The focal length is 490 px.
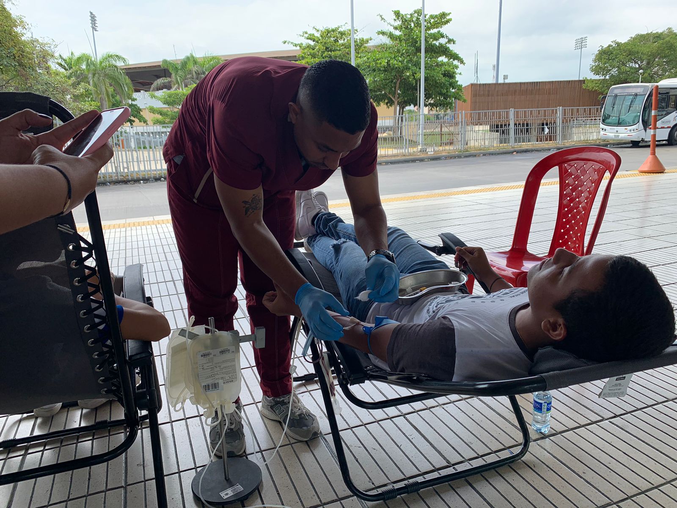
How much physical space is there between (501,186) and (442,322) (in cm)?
675

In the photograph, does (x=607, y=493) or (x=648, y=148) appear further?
(x=648, y=148)

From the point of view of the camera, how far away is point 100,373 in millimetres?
1199

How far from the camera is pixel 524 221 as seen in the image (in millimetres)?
2711

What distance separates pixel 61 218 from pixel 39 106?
548mm

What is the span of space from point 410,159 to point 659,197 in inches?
353

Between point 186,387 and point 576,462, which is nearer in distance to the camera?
point 186,387

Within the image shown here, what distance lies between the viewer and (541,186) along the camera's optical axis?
290 inches

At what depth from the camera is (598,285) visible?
117 centimetres

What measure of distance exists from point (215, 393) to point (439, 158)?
1429 cm

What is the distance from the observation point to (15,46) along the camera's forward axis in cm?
934

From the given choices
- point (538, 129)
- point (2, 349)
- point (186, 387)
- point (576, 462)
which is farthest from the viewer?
point (538, 129)

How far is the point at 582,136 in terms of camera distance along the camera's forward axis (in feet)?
56.5

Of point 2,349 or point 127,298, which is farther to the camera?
point 127,298

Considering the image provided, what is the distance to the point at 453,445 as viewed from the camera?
69.6 inches

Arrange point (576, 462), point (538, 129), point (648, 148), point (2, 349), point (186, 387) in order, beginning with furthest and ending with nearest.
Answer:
1. point (538, 129)
2. point (648, 148)
3. point (576, 462)
4. point (186, 387)
5. point (2, 349)

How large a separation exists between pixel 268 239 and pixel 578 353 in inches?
35.6

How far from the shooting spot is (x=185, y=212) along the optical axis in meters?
1.74

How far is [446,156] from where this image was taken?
49.6 ft

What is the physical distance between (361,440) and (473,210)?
4551 mm

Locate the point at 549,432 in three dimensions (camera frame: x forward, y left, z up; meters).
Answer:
(1.83, -0.79, -0.67)

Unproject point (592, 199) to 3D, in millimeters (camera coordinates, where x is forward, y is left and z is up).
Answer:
(2406, -1253, 269)

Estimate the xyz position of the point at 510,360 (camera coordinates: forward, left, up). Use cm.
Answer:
(132, -47, -29)
